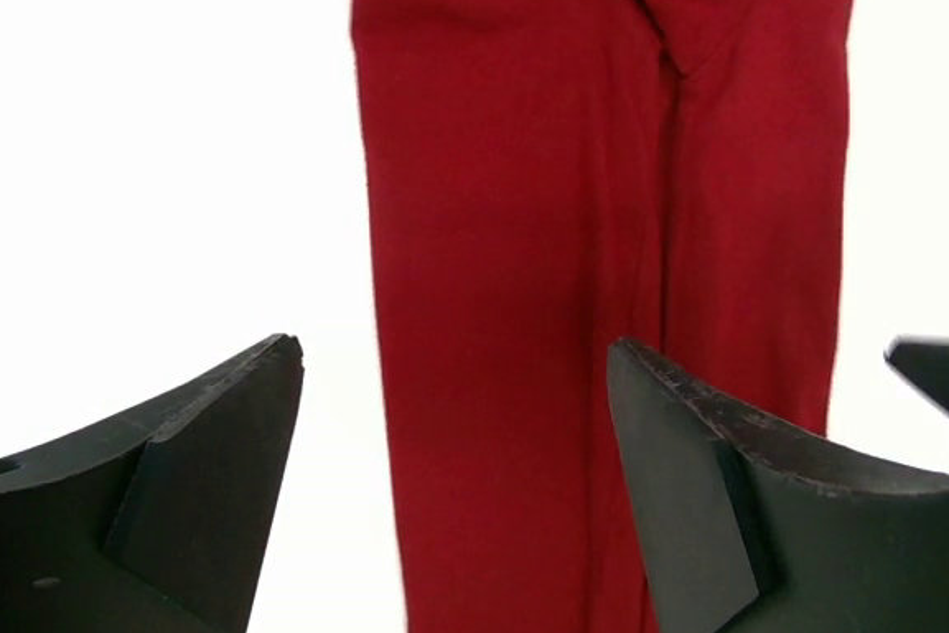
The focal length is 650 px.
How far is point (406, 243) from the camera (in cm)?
30.7
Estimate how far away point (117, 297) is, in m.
0.311
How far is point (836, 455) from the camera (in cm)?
7.7
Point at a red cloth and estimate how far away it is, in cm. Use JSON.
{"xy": [603, 73], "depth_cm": 30.4}
